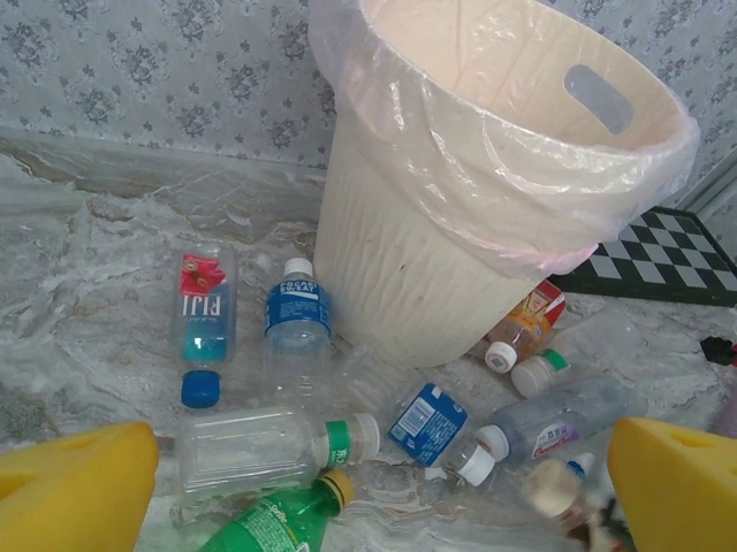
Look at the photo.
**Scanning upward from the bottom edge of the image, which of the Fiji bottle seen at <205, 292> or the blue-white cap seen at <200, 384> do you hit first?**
The blue-white cap.

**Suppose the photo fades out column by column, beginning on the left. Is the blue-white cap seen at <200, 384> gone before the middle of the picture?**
Yes.

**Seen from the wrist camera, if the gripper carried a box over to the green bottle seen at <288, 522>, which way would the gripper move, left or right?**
Left.

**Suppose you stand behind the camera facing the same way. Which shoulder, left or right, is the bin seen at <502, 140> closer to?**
Right.

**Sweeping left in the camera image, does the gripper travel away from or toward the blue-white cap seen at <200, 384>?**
Toward.

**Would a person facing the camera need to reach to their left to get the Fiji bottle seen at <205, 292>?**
No.

